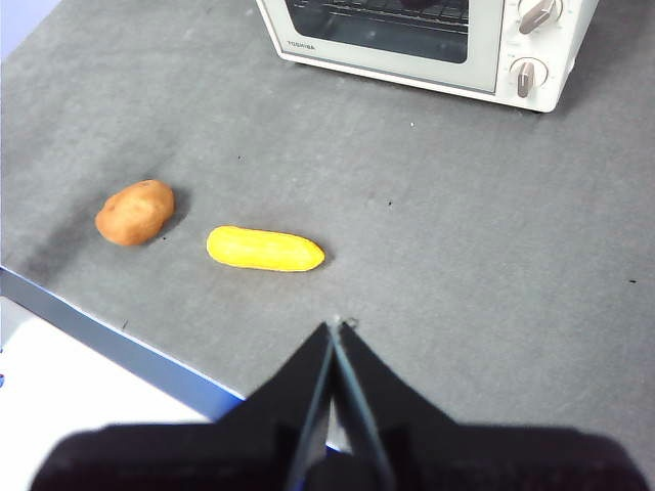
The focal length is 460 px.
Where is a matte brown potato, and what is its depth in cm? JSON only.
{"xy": [133, 215], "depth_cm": 53.0}
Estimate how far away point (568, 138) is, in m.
0.51
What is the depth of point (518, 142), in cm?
52.5
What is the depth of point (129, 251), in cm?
57.2
